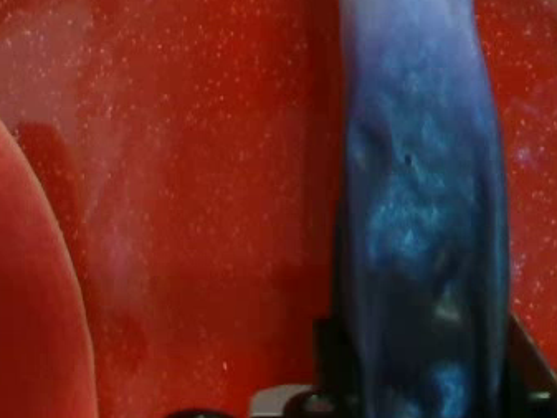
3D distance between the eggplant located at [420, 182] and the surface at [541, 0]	77 mm
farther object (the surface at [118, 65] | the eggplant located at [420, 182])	the surface at [118, 65]
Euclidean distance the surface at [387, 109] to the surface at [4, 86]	102 mm
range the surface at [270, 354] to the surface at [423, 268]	67 mm
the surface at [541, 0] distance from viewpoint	220 mm
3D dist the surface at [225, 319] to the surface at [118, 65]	63 mm
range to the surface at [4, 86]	227 mm
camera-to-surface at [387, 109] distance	165 mm
